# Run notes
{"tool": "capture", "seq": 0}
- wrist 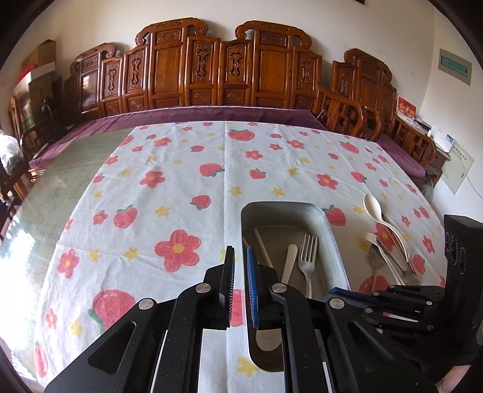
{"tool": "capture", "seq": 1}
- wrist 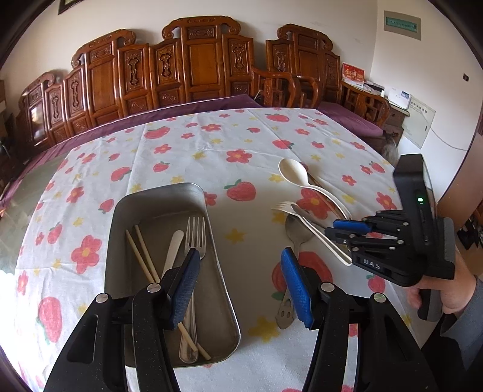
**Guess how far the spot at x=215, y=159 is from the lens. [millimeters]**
~368 mm

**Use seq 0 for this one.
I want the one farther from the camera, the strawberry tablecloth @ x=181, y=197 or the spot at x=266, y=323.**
The strawberry tablecloth @ x=181, y=197

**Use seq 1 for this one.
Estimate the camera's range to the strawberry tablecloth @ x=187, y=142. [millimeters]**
~422 mm

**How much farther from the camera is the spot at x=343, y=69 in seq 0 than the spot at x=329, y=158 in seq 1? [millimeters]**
543 mm

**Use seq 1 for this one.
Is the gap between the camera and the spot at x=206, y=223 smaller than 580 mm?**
Yes

